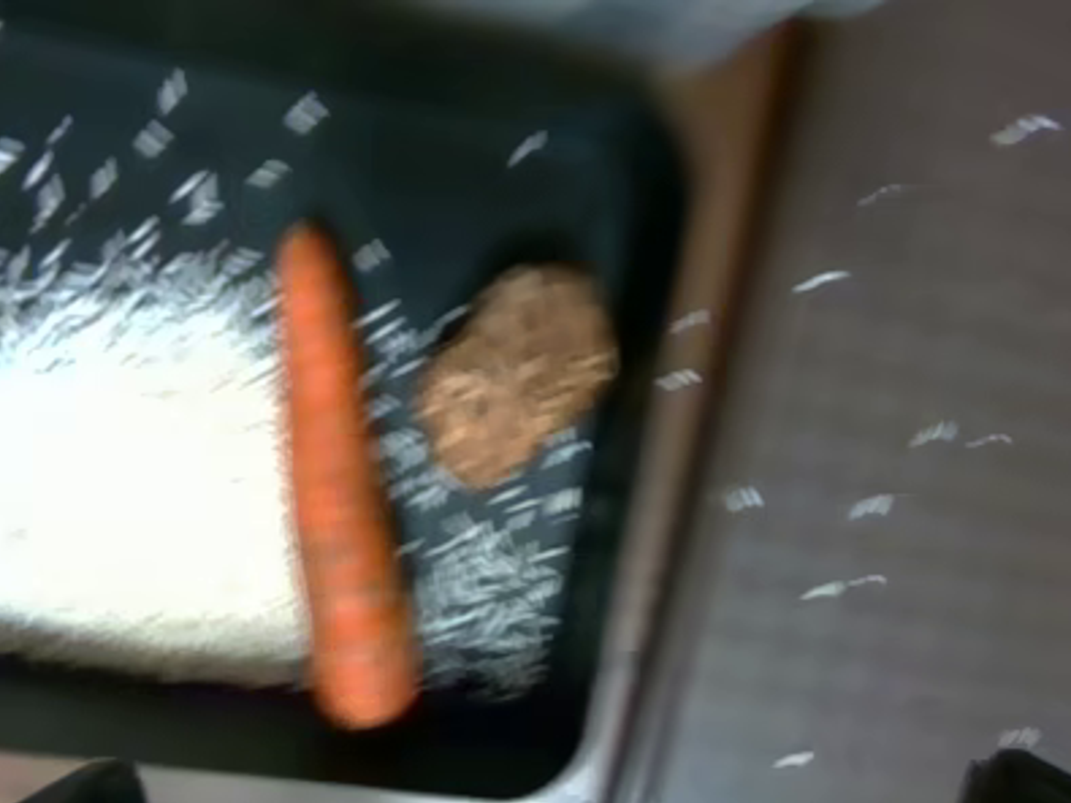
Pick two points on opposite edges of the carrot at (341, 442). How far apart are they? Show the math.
True span ≈ 13.4 cm
Endpoints: (319, 232), (371, 726)
Span in pixels = √((371 − 319)² + (726 − 232)²) = 497 px
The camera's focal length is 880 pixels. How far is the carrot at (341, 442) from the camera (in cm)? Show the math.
Distance = focal length × true span ÷ span in pixels = 880 × 13.4 ÷ 497 = 23.7 cm
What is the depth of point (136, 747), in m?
0.247
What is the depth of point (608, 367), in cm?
23.8
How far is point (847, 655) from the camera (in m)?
0.281
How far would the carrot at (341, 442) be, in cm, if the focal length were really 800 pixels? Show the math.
Distance = focal length × true span ÷ span in pixels = 800 × 13.4 ÷ 497 = 21.6 cm
